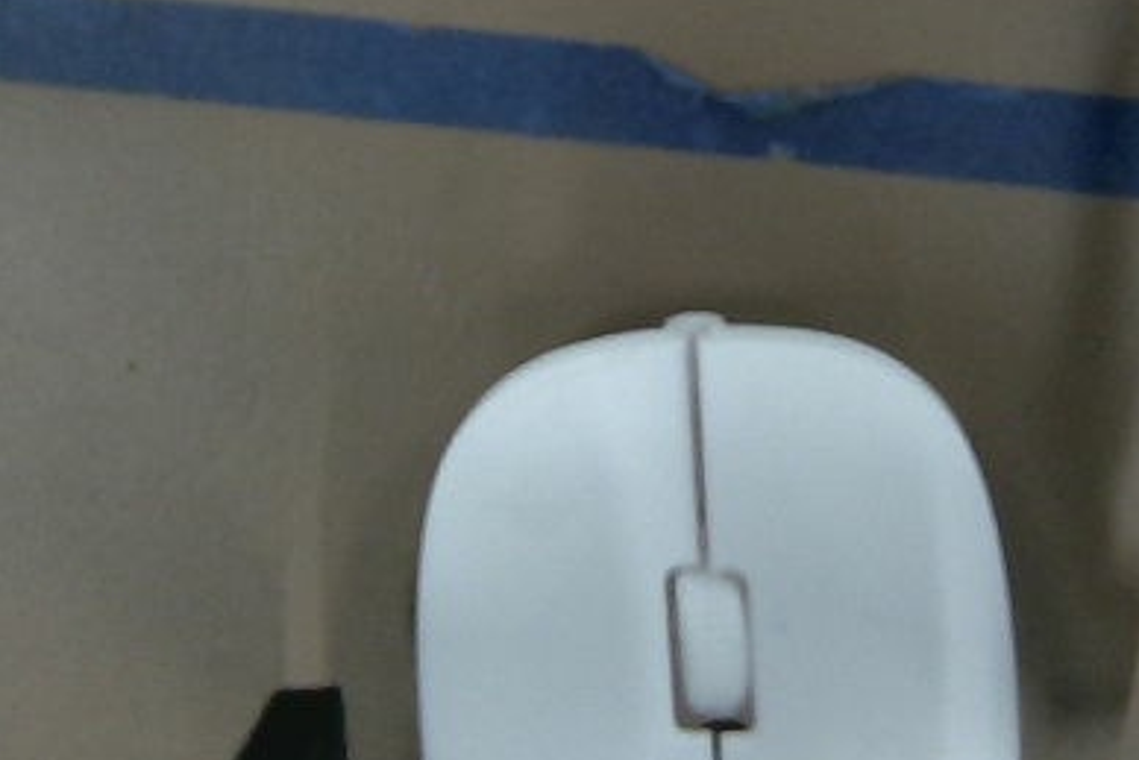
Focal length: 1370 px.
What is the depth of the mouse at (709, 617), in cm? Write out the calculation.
Real size ≈ 5.5 cm
Edges: (418, 617), (1011, 617)
Size in pixels = 1011 - 418 = 593 px
Distance from the camera = focal length × real size / size in pixels = 1370 × 5.5 / 593 = 12.7 cm
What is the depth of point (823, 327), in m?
0.141
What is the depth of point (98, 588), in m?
0.152
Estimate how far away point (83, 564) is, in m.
0.151
